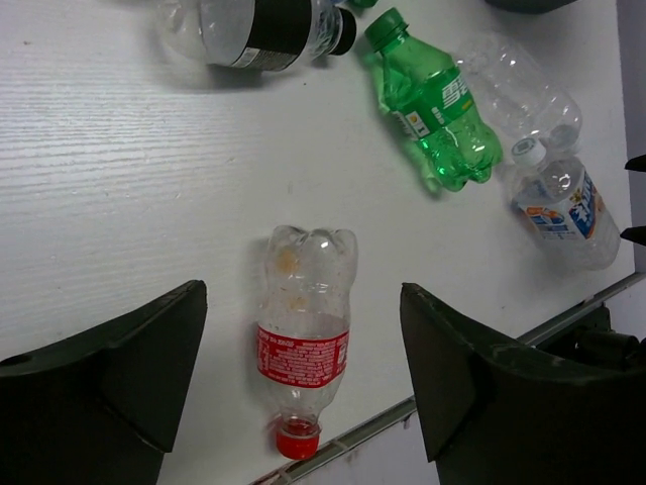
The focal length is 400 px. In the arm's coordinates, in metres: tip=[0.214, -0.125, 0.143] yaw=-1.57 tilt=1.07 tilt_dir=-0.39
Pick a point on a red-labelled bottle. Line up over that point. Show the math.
Red-labelled bottle: pixel (310, 267)
Going straight down, the gripper lands at: (193, 281)
Error right in the image ≈ 0.055 m
Error up in the image ≈ 0.010 m
Image right, in the arm's axes = (cos(yaw), sin(yaw)) = (cos(-1.57), sin(-1.57)) = (0.001, -1.000)
Image up, in the arm's axes = (-sin(yaw), cos(yaw)) = (1.000, 0.001)
Move = error right · image right + error up · image up = 0.055 · (0.001, -1.000) + 0.010 · (1.000, 0.001) = (0.010, -0.055) m
Goal = tip + move = (0.214, -0.125) + (0.010, -0.055) = (0.224, -0.180) m
Distance to move = √(0.010² + (-0.055)²) = 0.056 m
Already lined up (within 0.02 m)? 0.056 ≥ 0.02, so no
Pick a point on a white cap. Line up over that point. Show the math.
White cap: pixel (528, 152)
Going straight down, the gripper lands at: (193, 281)
Error right in the image ≈ 0.323 m
Error up in the image ≈ 0.129 m
Image right, in the arm's axes = (cos(yaw), sin(yaw)) = (cos(-1.57), sin(-1.57)) = (0.001, -1.000)
Image up, in the arm's axes = (-sin(yaw), cos(yaw)) = (1.000, 0.001)
Move = error right · image right + error up · image up = 0.323 · (0.001, -1.000) + 0.129 · (1.000, 0.001) = (0.129, -0.323) m
Goal = tip + move = (0.214, -0.125) + (0.129, -0.323) = (0.343, -0.448) m
Distance to move = √(0.129² + (-0.323)²) = 0.348 m
Already lined up (within 0.02 m)? 0.348 ≥ 0.02, so no
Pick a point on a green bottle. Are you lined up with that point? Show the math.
Green bottle: pixel (427, 95)
Going straight down, the gripper lands at: (193, 281)
Error right in the image ≈ 0.161 m
Error up in the image ≈ 0.144 m
Image right, in the arm's axes = (cos(yaw), sin(yaw)) = (cos(-1.57), sin(-1.57)) = (0.001, -1.000)
Image up, in the arm's axes = (-sin(yaw), cos(yaw)) = (1.000, 0.001)
Move = error right · image right + error up · image up = 0.161 · (0.001, -1.000) + 0.144 · (1.000, 0.001) = (0.144, -0.161) m
Goal = tip + move = (0.214, -0.125) + (0.144, -0.161) = (0.358, -0.286) m
Distance to move = √(0.144² + (-0.161)²) = 0.216 m
Lined up (within 0.02 m)? 0.216 ≥ 0.02, so no
